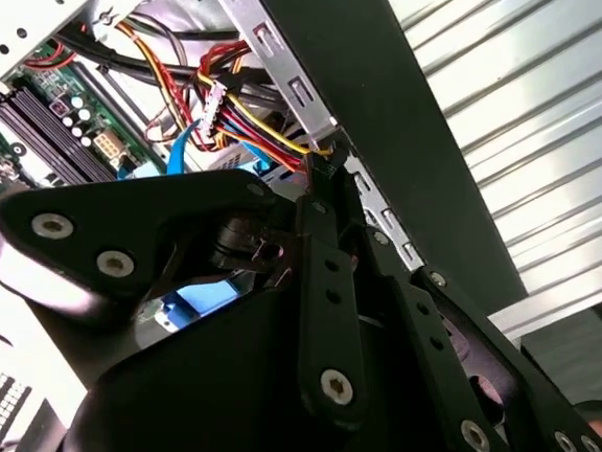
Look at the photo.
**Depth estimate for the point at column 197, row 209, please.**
Around 0.096 m.

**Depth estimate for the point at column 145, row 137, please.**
Around 0.323 m.

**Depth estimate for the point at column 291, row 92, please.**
Around 0.156 m.

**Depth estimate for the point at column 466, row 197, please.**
Around 0.179 m.

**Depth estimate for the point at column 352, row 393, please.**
Around 0.066 m.

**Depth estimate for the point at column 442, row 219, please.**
Around 0.184 m.

